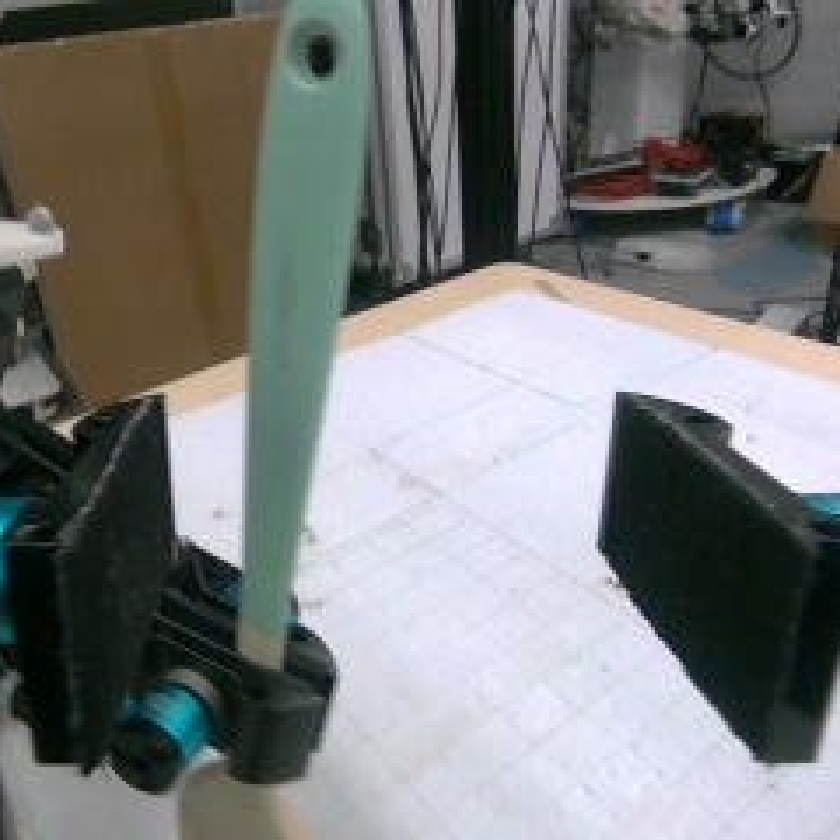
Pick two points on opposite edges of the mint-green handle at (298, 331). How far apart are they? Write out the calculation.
Physical span ~ 1.2 cm
Endpoints: (251, 328), (335, 335)
Span in the image = sqrt((335 - 251)**2 + (335 - 328)**2) = 84 px
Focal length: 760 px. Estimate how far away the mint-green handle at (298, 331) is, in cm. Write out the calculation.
Distance from the camera = focal length * physical span / span in the image = 760 * 1.2 / 84 = 10.9 cm
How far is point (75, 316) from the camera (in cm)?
178.0
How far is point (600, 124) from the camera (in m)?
2.859
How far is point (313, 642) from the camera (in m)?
0.158
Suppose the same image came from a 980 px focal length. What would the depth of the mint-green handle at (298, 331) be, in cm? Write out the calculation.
Distance from the camera = focal length * physical span / span in the image = 980 * 1.2 / 84 = 14.0 cm
